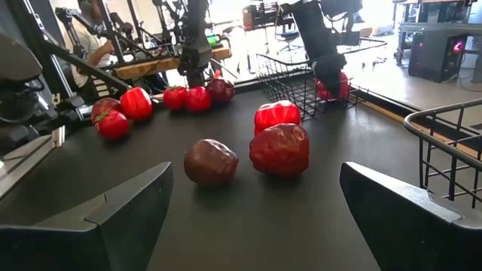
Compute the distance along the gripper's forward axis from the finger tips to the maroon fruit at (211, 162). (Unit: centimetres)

21.2 centimetres

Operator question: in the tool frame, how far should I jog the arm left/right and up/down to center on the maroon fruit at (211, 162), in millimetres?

Left: 54 millimetres, down: 100 millimetres

